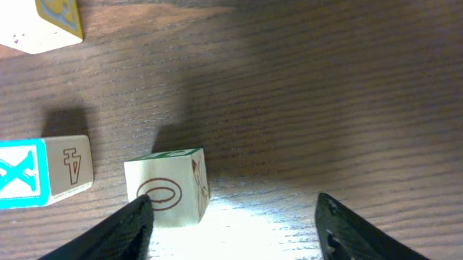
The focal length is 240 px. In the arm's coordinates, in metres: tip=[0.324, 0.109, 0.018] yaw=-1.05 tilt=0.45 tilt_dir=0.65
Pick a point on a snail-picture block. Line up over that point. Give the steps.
Snail-picture block: pixel (164, 174)
Going straight down, the gripper lands at: (233, 195)
Offset right in the image ≈ -0.026 m
Offset up in the image ≈ 0.016 m
Image right, in the arm's axes = (cos(yaw), sin(yaw)) = (cos(-1.05), sin(-1.05)) = (0.498, -0.867)
Image up, in the arm's axes = (-sin(yaw), cos(yaw)) = (0.867, 0.498)
Move = offset right × image right + offset up × image up = -0.026 × (0.498, -0.867) + 0.016 × (0.867, 0.498) = (0.001, 0.031) m
Target = tip + move = (0.324, 0.109) + (0.001, 0.031) = (0.325, 0.140) m
Length of the move = √(0.001² + 0.031²) = 0.031 m
Lined up to begin with (within 0.02 m)? 0.031 ≥ 0.02, so no
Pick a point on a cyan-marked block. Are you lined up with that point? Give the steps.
Cyan-marked block: pixel (45, 163)
Going straight down, the gripper lands at: (233, 195)
Offset right in the image ≈ -0.079 m
Offset up in the image ≈ 0.020 m
Image right, in the arm's axes = (cos(yaw), sin(yaw)) = (cos(-1.05), sin(-1.05)) = (0.498, -0.867)
Image up, in the arm's axes = (-sin(yaw), cos(yaw)) = (0.867, 0.498)
Move = offset right × image right + offset up × image up = -0.079 × (0.498, -0.867) + 0.020 × (0.867, 0.498) = (-0.022, 0.078) m
Target = tip + move = (0.324, 0.109) + (-0.022, 0.078) = (0.302, 0.187) m
Length of the move = √((-0.022)² + 0.078²) = 0.081 m
Lined up (within 0.02 m)? 0.081 ≥ 0.02, so no
